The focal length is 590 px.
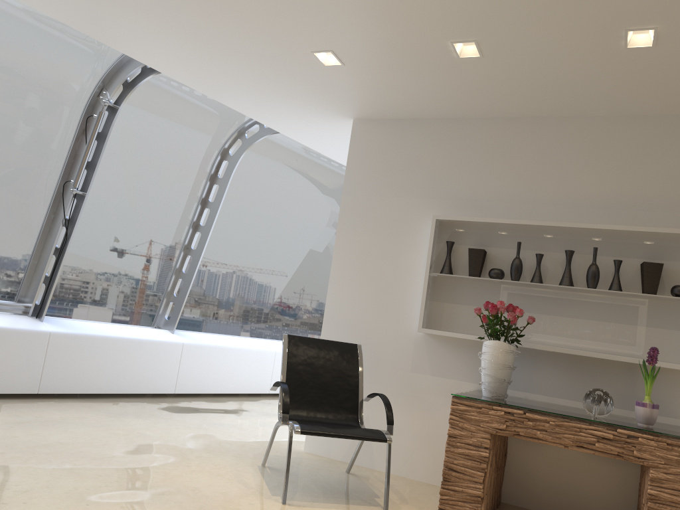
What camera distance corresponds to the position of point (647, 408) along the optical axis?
137 inches

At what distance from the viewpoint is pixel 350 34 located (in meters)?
3.74

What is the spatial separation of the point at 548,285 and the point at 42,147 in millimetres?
4568

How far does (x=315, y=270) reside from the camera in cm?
878

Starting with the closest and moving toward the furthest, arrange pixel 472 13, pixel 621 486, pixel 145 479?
pixel 472 13 < pixel 145 479 < pixel 621 486

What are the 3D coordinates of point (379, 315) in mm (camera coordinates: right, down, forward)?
(325, 494, 4843)

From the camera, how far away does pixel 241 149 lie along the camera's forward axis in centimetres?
668

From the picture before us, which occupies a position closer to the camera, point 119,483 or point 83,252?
point 119,483

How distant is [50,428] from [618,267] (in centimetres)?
427

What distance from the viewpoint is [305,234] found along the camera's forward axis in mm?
8355

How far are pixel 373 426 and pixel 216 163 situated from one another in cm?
365

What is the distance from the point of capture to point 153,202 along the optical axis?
21.1 feet

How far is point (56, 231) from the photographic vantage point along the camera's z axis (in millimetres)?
5576

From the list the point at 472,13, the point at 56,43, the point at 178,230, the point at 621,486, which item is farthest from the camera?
the point at 178,230

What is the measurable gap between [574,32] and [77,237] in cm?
488

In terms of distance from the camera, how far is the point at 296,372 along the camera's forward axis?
4.27m

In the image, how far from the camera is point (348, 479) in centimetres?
424

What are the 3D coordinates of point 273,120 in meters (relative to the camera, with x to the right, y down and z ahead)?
(-0.63, -1.28, 5.60)

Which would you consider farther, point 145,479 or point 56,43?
point 56,43

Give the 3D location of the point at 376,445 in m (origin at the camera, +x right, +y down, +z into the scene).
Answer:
(0.29, 1.51, 4.67)

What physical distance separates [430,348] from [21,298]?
3.95 m

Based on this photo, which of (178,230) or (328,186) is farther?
(328,186)

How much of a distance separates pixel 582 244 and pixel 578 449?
56.9 inches
